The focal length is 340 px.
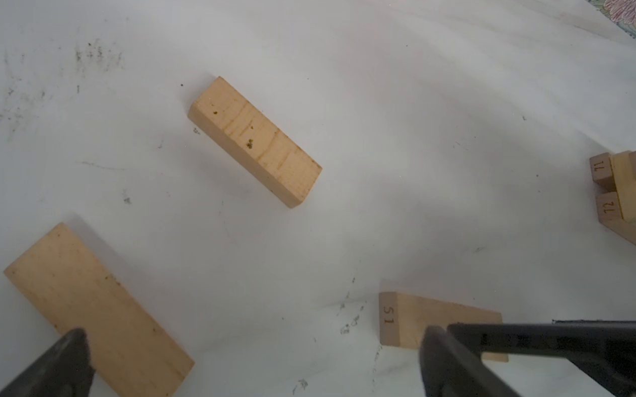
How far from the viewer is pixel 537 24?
0.41 metres

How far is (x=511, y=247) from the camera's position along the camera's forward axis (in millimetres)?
276

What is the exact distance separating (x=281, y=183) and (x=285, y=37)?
0.11 meters

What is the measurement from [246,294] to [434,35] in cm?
26.7

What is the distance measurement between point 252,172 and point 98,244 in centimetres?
8.1

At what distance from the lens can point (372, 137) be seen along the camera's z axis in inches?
9.37

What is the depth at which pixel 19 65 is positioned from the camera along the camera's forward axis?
134 millimetres

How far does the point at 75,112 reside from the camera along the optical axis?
14.3cm

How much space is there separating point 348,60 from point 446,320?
16.7cm

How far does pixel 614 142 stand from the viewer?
0.41 metres

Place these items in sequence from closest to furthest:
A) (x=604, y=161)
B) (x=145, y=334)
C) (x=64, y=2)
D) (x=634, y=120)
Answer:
(x=145, y=334) < (x=64, y=2) < (x=604, y=161) < (x=634, y=120)

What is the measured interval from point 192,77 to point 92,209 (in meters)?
0.09

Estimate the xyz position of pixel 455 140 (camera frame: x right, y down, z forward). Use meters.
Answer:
(0.102, -0.043, 0.281)

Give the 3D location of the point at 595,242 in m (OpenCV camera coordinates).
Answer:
(0.221, 0.030, 0.330)

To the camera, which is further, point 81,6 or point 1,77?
point 81,6

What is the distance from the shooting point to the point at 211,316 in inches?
6.15

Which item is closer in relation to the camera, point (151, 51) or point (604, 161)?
point (151, 51)

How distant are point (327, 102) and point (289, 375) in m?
0.15

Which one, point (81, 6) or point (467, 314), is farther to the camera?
point (467, 314)

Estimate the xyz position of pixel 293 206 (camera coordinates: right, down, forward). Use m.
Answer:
(-0.015, 0.003, 0.187)

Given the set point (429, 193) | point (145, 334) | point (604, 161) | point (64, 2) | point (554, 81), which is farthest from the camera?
point (554, 81)

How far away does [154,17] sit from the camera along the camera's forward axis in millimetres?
177

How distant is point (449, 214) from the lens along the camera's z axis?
0.25m
